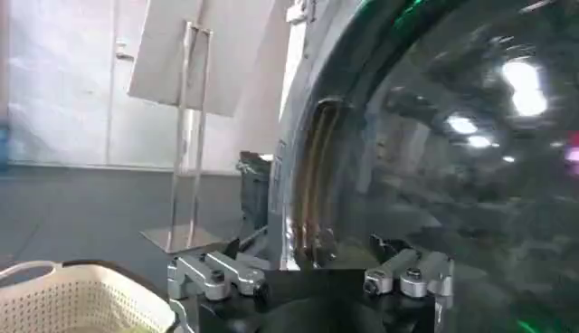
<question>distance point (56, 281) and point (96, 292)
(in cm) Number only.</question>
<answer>7.7</answer>
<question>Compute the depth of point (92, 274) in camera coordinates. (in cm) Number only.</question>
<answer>62.1</answer>
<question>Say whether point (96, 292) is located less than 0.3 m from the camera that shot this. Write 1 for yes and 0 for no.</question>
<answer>0</answer>
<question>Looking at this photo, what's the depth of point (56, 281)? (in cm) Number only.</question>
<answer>58.4</answer>
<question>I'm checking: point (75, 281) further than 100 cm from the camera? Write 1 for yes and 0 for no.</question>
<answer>0</answer>
